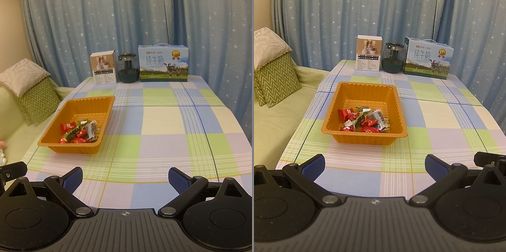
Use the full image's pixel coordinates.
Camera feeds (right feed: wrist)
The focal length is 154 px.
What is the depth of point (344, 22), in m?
1.021
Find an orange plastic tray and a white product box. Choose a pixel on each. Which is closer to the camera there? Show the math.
Orange plastic tray: pixel (365, 87), depth ≈ 56.1 cm
White product box: pixel (369, 53), depth ≈ 76.6 cm
Comparison: 56.1 < 76.6
Closer: orange plastic tray
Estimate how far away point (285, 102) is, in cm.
108.7
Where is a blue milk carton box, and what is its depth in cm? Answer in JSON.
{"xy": [428, 58], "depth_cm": 77.6}
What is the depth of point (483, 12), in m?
0.640
